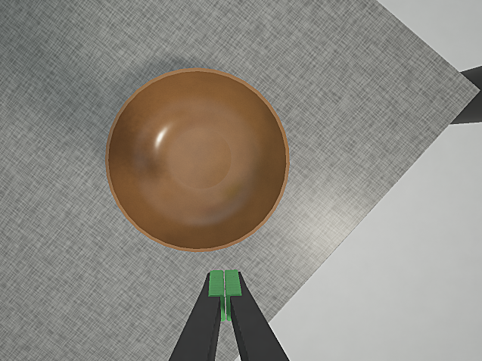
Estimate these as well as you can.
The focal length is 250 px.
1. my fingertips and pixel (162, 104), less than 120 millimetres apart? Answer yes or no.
No.
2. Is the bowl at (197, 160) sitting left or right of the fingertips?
Left.
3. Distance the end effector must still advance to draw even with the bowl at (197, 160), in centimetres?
Around 11.7 centimetres.
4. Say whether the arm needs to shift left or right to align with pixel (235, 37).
Right.
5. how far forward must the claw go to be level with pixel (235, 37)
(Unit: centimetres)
Around 11.3 centimetres.
